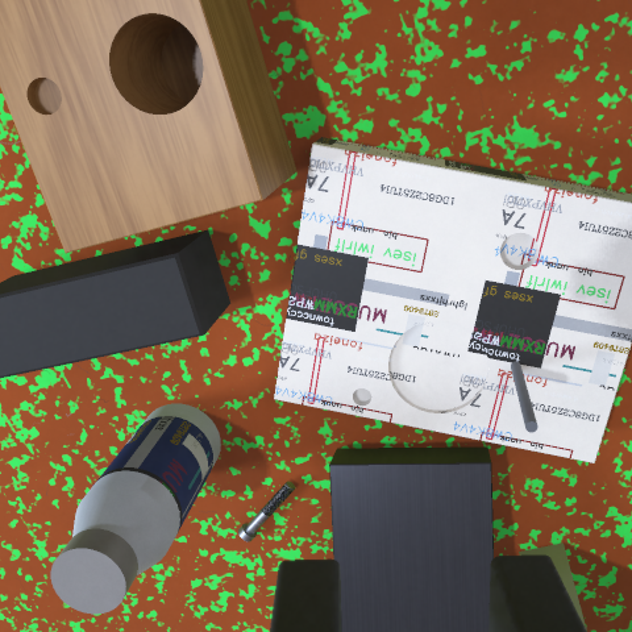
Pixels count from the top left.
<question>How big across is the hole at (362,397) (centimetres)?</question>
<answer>0.9 cm.</answer>
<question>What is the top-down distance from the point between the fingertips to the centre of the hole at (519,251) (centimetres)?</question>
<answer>3.9 cm.</answer>
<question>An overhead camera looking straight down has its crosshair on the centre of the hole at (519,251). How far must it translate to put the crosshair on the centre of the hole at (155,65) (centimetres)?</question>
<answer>15.6 cm.</answer>
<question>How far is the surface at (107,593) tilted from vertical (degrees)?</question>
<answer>90°.</answer>
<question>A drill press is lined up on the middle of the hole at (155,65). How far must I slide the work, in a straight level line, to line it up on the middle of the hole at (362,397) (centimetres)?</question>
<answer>16.2 cm.</answer>
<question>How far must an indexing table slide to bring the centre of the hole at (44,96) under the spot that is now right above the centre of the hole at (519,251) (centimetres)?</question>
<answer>19.0 cm.</answer>
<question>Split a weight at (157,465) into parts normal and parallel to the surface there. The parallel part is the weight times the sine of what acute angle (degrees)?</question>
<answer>90°.</answer>
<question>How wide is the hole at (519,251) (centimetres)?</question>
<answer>1.6 cm.</answer>
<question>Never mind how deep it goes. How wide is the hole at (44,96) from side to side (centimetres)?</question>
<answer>1.3 cm.</answer>
